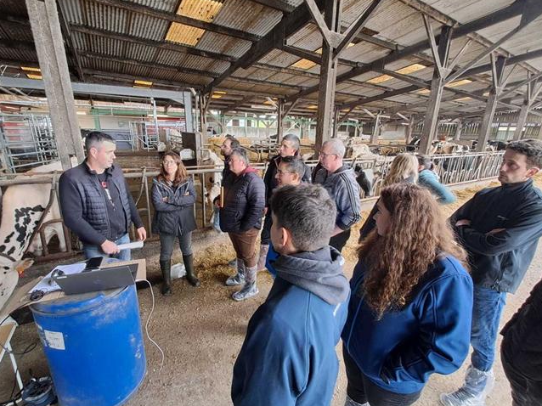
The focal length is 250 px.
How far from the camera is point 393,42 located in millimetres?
7450

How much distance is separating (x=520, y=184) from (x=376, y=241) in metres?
1.30

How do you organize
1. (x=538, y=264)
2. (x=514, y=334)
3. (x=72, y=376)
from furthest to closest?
(x=538, y=264)
(x=72, y=376)
(x=514, y=334)

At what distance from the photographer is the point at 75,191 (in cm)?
211

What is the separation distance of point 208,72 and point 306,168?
29.1 ft

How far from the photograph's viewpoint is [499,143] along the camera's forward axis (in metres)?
12.1

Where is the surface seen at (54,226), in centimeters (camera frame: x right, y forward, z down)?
(-299, 323, 32)

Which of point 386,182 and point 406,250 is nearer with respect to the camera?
point 406,250

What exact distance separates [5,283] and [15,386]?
104 cm

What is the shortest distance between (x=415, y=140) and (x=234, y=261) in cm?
1697

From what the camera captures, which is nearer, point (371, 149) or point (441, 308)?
point (441, 308)

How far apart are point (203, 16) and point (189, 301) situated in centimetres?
600

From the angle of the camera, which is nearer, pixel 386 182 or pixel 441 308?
pixel 441 308

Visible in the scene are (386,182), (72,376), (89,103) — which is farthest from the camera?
(89,103)

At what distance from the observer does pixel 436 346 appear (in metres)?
1.05

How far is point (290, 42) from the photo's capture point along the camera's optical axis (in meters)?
6.73

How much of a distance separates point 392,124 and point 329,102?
36.7 m

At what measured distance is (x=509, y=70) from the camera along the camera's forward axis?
10.9 metres

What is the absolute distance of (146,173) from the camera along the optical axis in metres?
3.28

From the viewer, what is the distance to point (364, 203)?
6.18m

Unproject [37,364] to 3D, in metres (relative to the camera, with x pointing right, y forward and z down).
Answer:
(-2.11, 2.11, 1.46)

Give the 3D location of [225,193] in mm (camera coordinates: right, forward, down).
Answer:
(-572, 2998, -118)

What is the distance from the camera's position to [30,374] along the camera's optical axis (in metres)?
2.01
